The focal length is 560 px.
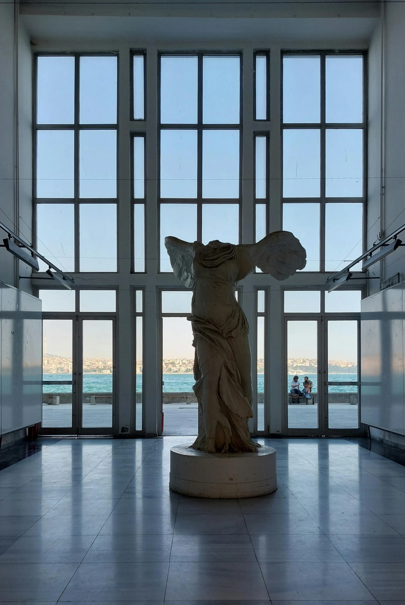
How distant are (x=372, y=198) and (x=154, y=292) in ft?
15.8

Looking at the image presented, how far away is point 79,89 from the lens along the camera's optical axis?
11.9m

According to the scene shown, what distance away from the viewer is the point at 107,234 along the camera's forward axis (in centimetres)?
1173

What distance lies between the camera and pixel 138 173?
11.7 meters

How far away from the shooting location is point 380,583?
3.55 m

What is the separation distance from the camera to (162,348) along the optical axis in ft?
37.9

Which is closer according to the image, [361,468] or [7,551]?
[7,551]

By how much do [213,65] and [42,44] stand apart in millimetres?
3659

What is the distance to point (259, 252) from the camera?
6.51 m

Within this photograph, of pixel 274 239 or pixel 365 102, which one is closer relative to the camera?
pixel 274 239

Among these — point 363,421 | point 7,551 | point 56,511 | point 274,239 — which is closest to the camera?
point 7,551

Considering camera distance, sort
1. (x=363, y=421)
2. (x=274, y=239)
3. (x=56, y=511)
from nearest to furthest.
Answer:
(x=56, y=511) → (x=274, y=239) → (x=363, y=421)

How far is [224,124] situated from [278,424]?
6329 millimetres

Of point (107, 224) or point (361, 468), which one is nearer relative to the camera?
point (361, 468)

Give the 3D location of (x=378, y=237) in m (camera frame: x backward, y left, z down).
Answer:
(-10.80, -3.41, -1.25)

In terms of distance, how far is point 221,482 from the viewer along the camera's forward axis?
18.6 feet

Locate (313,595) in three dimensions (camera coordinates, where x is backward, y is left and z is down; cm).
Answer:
(-335, -67, 176)

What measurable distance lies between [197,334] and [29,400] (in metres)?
5.03

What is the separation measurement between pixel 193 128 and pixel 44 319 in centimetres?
512

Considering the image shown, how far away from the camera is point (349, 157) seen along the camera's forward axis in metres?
11.8

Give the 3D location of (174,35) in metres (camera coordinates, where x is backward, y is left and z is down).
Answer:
(-11.55, 0.58, -5.53)

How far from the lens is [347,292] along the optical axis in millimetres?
11734

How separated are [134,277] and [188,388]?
32608mm
